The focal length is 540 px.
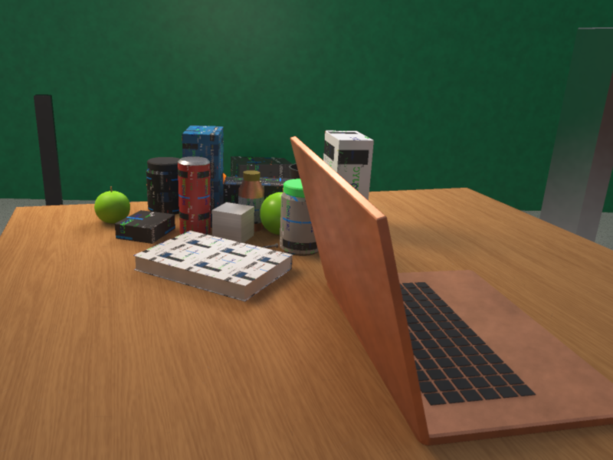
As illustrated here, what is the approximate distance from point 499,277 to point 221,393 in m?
0.495

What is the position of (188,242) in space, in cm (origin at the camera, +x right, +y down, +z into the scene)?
(-18.5, 2.0, 83.9)

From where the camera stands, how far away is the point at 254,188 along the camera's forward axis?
3.120 feet

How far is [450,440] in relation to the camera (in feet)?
1.535

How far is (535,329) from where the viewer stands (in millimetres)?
652

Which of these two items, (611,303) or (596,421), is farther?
(611,303)

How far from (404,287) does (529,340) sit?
0.178 meters

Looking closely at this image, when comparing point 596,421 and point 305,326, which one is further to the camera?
point 305,326

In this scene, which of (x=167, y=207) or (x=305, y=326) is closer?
(x=305, y=326)

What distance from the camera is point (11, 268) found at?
771mm

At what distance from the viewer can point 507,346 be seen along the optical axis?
0.611 m

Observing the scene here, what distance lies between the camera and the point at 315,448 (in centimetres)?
45.7

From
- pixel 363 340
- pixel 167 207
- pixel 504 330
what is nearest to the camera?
pixel 363 340

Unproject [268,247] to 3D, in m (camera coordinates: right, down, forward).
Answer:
(-0.063, 0.029, 0.893)

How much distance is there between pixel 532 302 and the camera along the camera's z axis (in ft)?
2.462

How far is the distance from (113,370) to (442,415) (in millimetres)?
329

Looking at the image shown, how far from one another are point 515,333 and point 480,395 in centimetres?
15.0

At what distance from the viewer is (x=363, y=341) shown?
60.5cm

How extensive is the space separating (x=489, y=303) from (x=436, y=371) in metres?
0.200

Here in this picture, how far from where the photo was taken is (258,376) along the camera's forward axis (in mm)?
553

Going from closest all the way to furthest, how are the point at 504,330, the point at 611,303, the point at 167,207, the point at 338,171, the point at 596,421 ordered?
the point at 596,421
the point at 504,330
the point at 611,303
the point at 338,171
the point at 167,207

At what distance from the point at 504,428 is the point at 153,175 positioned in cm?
75.9

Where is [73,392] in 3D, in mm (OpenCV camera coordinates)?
(-223, 155, 513)
